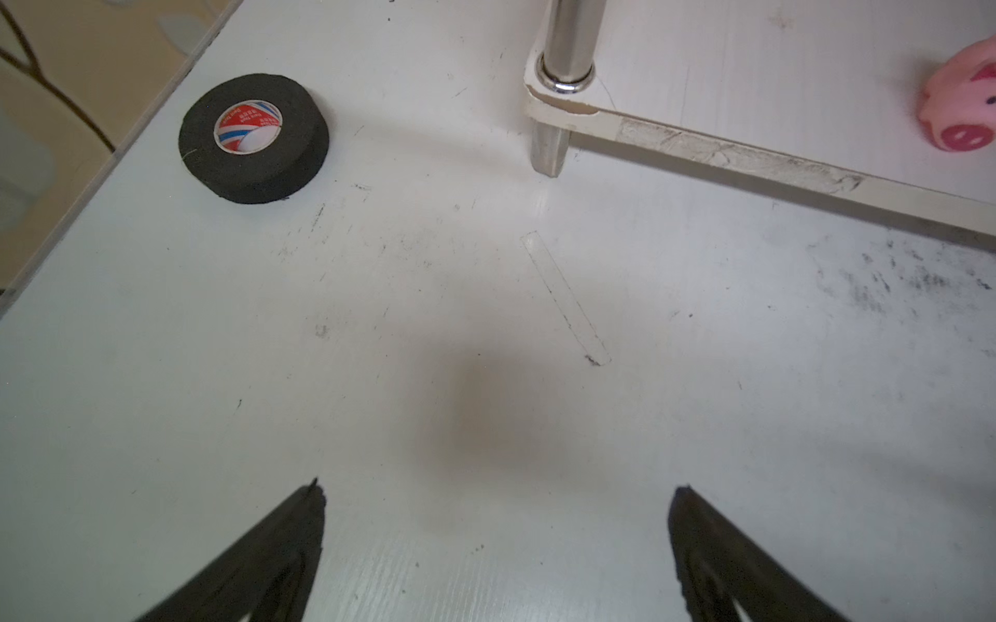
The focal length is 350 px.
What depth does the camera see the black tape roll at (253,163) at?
21.7 cm

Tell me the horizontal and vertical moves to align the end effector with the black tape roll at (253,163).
15.2 cm left, then 6.7 cm up

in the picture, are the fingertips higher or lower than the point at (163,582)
higher

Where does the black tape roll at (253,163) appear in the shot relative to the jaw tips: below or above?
above

